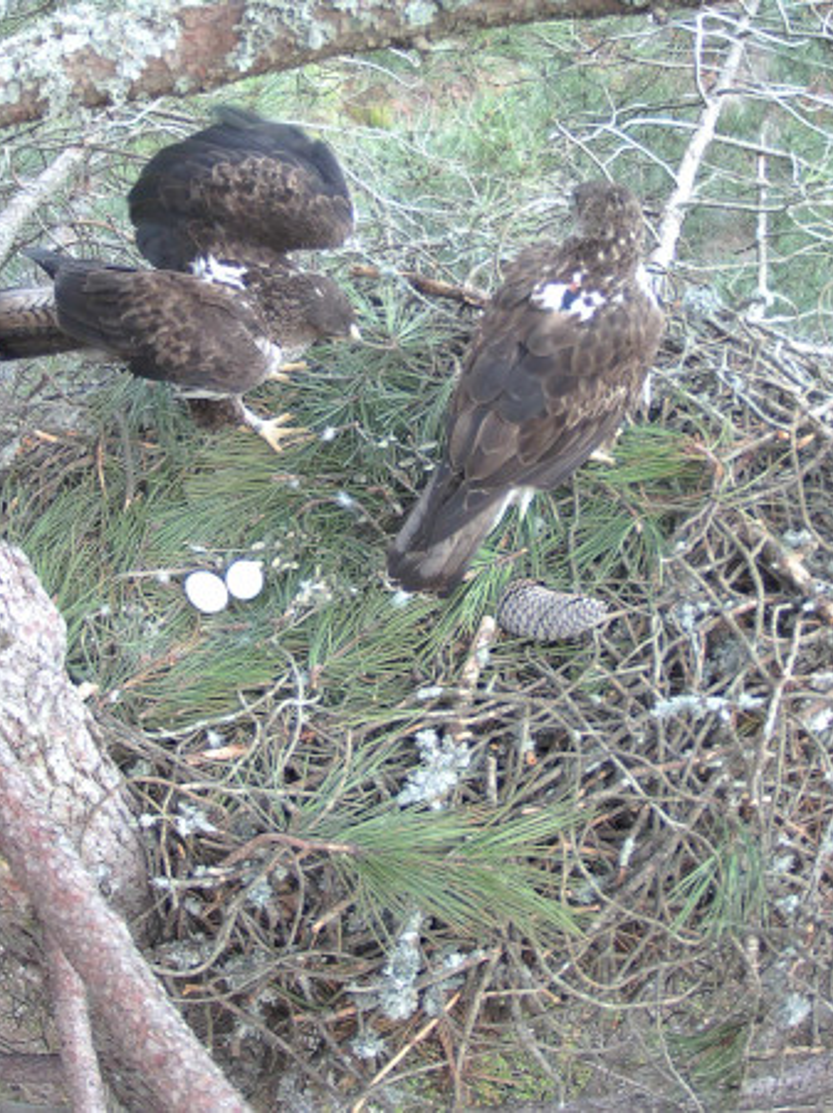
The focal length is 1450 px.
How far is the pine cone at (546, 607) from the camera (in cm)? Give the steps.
Endpoints: (502, 595), (605, 623)
True size ≈ 19.5 cm
Size in the image = √((605 − 502)² + (623 − 595)²) = 107 px
Distance from the camera = focal length × true size ÷ size in the image = 1450 × 19.5 ÷ 107 = 264.3 cm
